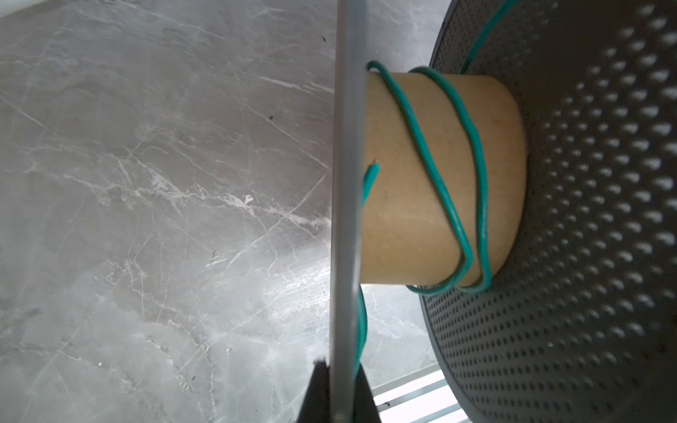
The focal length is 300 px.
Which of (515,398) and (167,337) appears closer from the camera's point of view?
(515,398)

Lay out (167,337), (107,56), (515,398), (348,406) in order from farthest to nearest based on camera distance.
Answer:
(167,337) → (107,56) → (515,398) → (348,406)

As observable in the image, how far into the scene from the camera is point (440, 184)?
94 millimetres

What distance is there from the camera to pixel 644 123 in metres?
0.06

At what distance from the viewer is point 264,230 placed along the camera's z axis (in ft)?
0.83

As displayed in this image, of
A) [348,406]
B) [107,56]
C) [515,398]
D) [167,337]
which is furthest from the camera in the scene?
[167,337]

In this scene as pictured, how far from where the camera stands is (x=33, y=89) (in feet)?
0.72

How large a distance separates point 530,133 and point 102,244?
0.29 meters

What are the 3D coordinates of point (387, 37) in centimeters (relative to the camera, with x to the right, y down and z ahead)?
(4.0, -13.3, 24.2)

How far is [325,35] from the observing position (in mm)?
237

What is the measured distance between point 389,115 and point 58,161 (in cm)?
26.6

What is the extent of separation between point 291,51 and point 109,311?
250 millimetres

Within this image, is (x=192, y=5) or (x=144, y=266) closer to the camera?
(x=192, y=5)

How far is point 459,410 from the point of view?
301mm

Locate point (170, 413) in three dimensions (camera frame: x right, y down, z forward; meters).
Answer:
(-0.150, 0.168, 0.266)

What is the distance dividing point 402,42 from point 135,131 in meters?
0.22

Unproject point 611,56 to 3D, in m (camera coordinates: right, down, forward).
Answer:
(0.062, -0.033, 0.067)

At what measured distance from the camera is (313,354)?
0.27m

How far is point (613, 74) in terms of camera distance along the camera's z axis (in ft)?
0.22

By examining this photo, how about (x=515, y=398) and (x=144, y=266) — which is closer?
(x=515, y=398)

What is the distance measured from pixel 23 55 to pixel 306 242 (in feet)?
0.80

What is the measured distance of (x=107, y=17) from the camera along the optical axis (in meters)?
0.22

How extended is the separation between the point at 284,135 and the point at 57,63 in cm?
17.1
